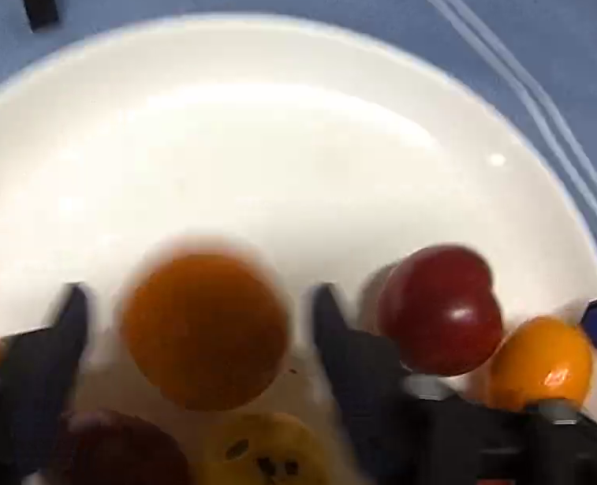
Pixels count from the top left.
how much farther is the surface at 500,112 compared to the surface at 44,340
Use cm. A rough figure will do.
approx. 13 cm
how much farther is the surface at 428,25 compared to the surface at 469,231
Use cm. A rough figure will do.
approx. 5 cm
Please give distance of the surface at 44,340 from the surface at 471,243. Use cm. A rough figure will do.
approx. 15 cm
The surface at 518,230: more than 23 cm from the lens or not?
no
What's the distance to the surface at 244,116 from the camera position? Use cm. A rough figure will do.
approx. 18 cm
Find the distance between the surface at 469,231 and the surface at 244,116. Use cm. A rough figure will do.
approx. 10 cm
